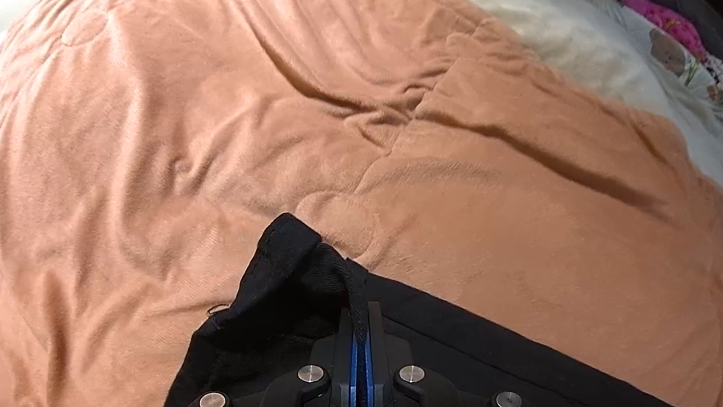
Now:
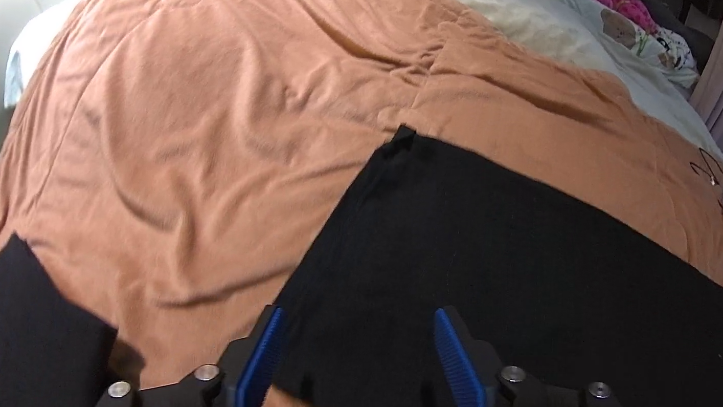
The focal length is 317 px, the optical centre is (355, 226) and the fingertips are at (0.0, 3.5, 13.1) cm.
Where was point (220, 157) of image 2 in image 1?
[94, 262]
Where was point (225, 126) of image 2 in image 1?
[101, 219]
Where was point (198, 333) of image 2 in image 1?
out of view
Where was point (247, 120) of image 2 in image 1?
[121, 213]
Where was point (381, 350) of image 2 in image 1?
out of view
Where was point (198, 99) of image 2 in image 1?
[74, 181]
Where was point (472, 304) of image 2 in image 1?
out of view
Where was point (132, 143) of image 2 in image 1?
[17, 235]
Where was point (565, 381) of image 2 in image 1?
out of view
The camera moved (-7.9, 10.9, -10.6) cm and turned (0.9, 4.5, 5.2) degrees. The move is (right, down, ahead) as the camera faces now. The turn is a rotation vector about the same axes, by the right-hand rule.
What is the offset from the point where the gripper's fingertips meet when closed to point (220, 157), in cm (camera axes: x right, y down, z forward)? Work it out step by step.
Match in image 1: (94, 262)
Lens distortion: too large to triangulate
Depth ~ 25.8 cm
Right of the camera ~ -11.9 cm
Down from the camera ~ -6.1 cm
From the fingertips = (right, down, depth) - fingertips = (-11.9, -6.1, 25.8) - (0.0, 3.5, 13.1) = (-11.9, -9.6, 12.7) cm
Between the fingers? no
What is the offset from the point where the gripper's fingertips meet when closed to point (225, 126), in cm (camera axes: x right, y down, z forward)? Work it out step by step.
Match in image 1: (101, 219)
Lens distortion: too large to triangulate
Depth ~ 26.6 cm
Right of the camera ~ -12.1 cm
Down from the camera ~ -9.3 cm
From the fingertips = (right, down, depth) - fingertips = (-12.1, -9.3, 26.6) - (0.0, 3.5, 13.1) = (-12.1, -12.8, 13.5) cm
Between the fingers? no
